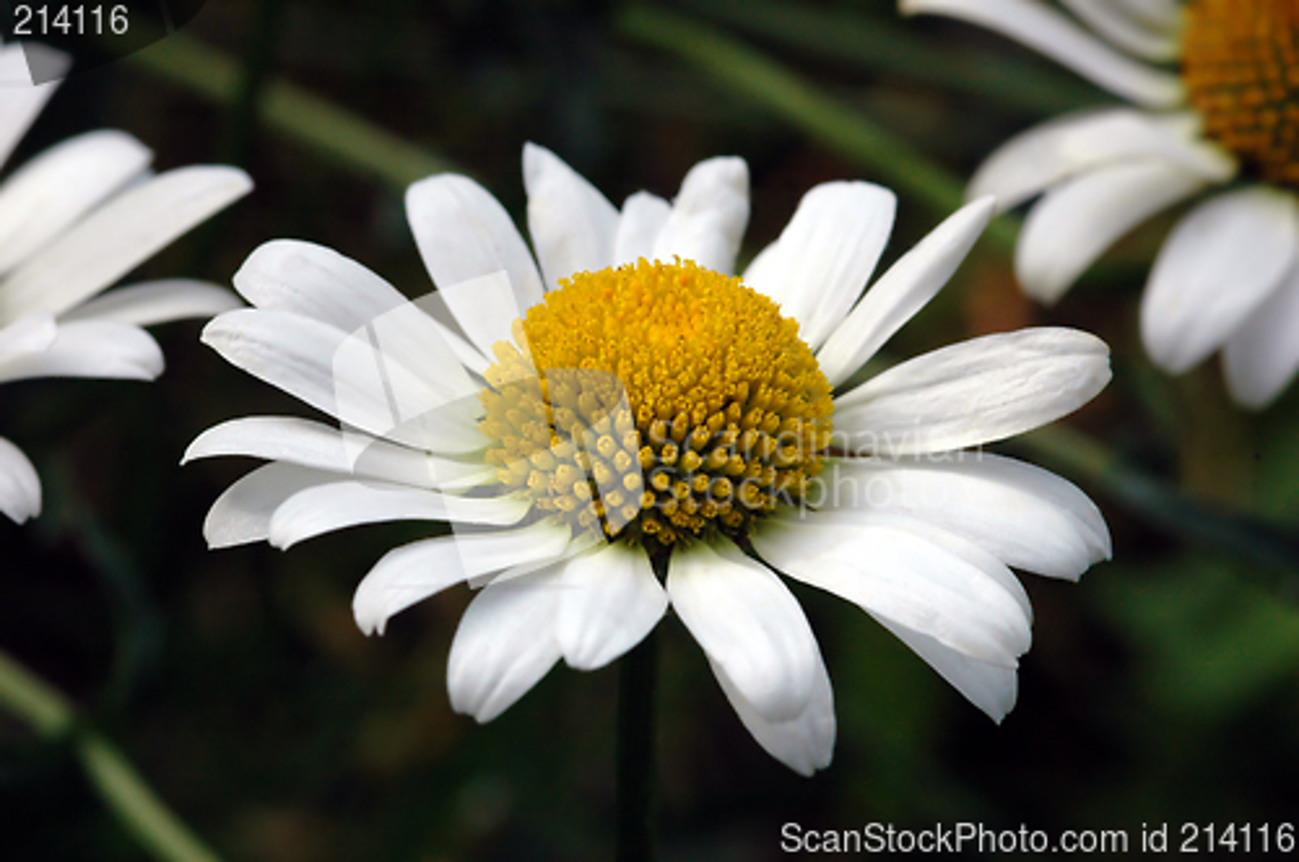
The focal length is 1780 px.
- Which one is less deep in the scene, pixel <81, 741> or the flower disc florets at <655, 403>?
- The flower disc florets at <655, 403>
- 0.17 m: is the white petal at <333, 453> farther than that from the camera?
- Nope
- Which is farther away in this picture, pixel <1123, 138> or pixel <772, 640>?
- Pixel <1123, 138>
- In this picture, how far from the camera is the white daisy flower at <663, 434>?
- ~0.088 m
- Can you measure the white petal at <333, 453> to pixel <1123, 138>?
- ~0.061 m
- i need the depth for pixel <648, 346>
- ~0.088 m
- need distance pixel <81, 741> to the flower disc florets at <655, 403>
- ~0.047 m
